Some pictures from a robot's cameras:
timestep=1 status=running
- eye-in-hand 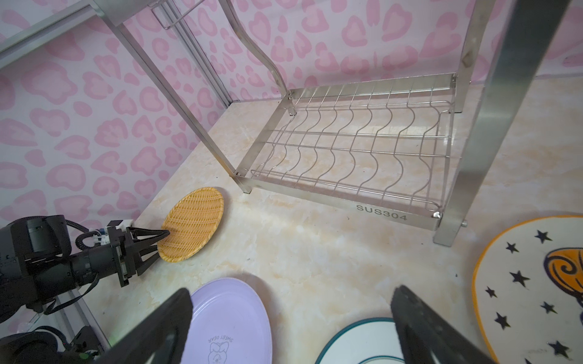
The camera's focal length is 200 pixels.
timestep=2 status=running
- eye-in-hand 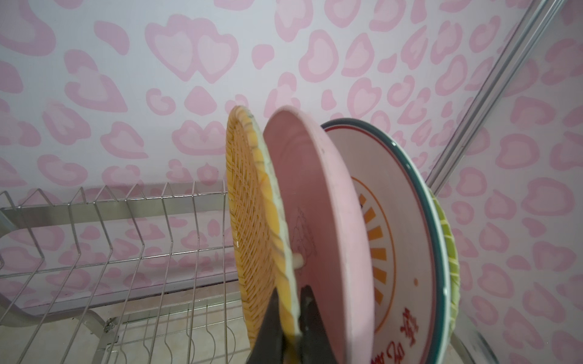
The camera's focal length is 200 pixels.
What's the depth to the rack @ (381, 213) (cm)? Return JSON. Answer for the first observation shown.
{"answer_cm": 28}

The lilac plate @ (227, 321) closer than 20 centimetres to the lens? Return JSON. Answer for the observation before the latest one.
{"answer": false}

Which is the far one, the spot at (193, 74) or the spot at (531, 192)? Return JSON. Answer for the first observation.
{"answer": "spot at (193, 74)"}

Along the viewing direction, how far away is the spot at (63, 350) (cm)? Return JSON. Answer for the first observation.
{"answer_cm": 41}

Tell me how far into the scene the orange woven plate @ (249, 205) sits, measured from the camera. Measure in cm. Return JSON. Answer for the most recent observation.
{"answer_cm": 16}

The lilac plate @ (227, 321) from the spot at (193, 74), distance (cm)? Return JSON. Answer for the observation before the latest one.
{"answer_cm": 77}

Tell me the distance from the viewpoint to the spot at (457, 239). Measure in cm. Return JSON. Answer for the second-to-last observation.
{"answer_cm": 28}

